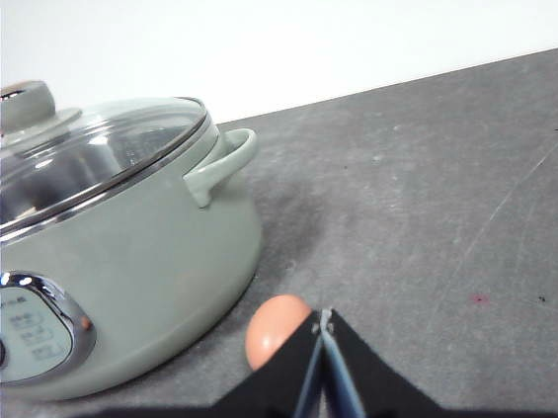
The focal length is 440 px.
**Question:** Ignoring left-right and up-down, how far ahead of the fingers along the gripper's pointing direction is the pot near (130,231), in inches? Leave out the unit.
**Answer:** 5.1

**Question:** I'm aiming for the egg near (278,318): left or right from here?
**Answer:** left

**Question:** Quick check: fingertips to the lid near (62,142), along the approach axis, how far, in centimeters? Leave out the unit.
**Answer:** 21.3

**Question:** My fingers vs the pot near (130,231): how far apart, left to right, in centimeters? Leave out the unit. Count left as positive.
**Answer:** +11.2

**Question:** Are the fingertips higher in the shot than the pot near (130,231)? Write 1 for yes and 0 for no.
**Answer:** 0

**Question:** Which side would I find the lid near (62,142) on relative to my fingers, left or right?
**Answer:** left

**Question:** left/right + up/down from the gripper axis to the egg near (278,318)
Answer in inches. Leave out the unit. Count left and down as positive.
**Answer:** (+1.1, +2.9)

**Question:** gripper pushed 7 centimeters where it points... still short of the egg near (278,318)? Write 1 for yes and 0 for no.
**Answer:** 1

